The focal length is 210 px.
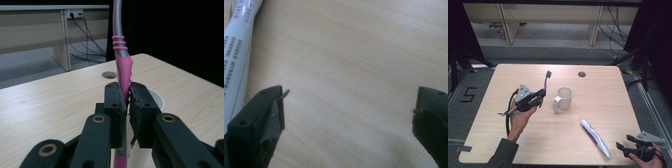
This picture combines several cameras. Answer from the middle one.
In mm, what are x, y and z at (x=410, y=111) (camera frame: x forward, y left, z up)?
(138, -49, -18)

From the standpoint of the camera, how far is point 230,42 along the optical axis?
134 millimetres

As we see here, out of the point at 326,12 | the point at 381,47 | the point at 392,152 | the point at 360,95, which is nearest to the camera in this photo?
the point at 392,152

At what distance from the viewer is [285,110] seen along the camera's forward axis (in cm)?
14.3

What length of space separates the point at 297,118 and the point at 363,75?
2.19 inches

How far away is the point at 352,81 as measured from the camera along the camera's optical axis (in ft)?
0.498

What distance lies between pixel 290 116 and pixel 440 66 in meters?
0.113

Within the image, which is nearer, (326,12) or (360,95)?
(360,95)

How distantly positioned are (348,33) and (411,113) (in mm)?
83

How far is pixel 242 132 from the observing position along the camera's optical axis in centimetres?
6.1

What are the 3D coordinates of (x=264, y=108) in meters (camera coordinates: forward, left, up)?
(0.071, 0.025, -0.008)

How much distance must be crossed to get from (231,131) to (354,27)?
0.461 feet

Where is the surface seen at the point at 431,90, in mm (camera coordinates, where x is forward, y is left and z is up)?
(90, -40, -3)

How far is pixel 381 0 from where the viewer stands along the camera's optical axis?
19.4cm

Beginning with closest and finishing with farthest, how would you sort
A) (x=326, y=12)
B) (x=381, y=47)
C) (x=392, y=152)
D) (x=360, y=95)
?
(x=392, y=152)
(x=360, y=95)
(x=381, y=47)
(x=326, y=12)

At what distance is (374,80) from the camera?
151mm

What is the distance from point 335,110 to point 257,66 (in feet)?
0.240

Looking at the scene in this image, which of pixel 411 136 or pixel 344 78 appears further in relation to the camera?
pixel 344 78

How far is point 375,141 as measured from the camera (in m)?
0.129

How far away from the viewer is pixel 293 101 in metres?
0.147

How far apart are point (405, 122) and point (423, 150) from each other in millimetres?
18

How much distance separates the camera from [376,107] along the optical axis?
140mm

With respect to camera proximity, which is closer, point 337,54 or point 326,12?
point 337,54
